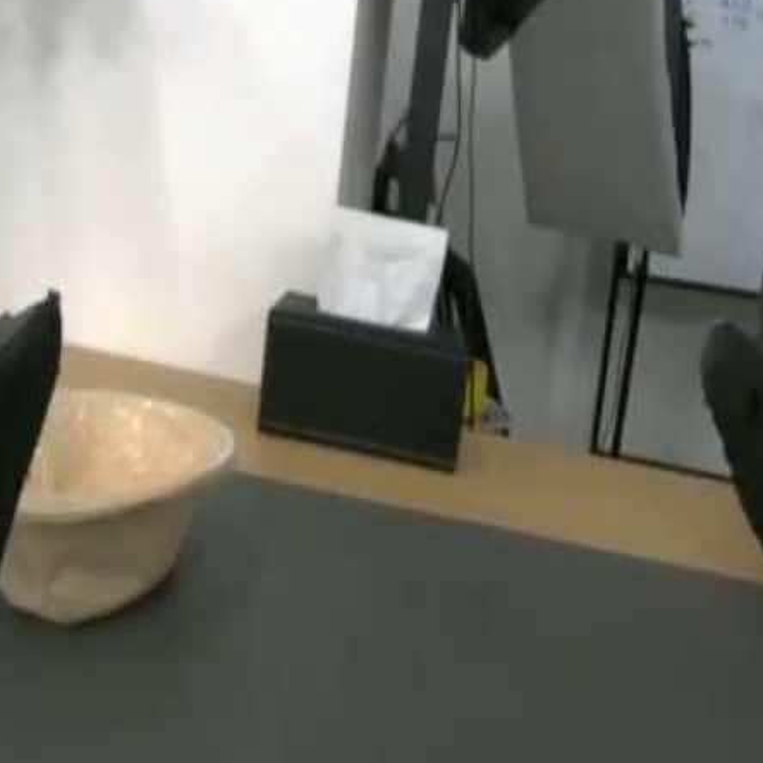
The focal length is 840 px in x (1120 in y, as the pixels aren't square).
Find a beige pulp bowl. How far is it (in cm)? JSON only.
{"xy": [73, 533], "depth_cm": 43.9}
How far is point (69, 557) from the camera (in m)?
0.448
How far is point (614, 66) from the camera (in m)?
1.870
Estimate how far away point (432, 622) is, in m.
0.550
